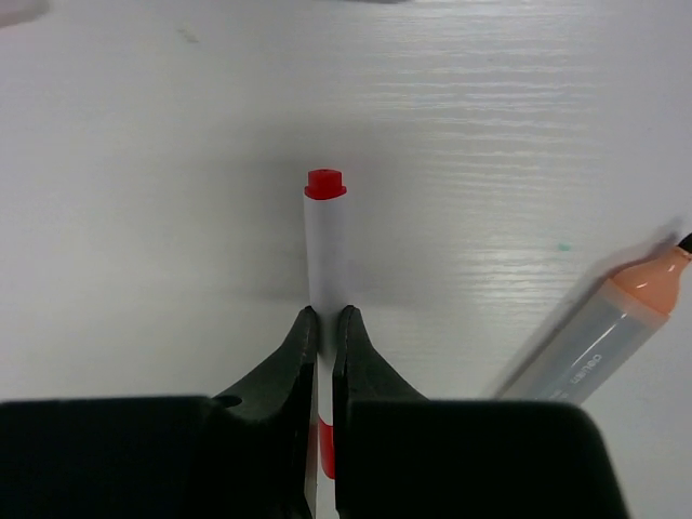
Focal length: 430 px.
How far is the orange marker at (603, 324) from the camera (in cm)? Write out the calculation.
True span ≈ 2.2 cm
Edge pixels: (585, 305), (632, 353)
Apparent span = √((632 - 585)² + (353 - 305)²) = 67 px
Depth = focal length · true span / apparent span = 430 · 2.2 / 67 = 14.1 cm
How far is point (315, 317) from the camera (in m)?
0.140
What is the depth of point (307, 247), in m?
0.146
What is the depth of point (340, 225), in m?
0.141
